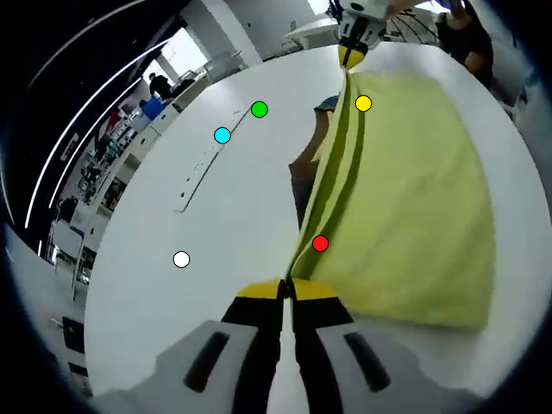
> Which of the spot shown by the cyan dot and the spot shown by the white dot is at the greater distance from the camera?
spot shown by the cyan dot
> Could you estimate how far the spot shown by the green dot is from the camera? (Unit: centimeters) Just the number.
34.4
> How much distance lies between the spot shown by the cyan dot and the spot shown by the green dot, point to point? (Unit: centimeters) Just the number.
9.5
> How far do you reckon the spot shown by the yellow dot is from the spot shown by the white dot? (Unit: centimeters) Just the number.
33.5
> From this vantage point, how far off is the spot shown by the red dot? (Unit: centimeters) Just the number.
13.7
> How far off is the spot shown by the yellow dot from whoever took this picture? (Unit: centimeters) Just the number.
21.7
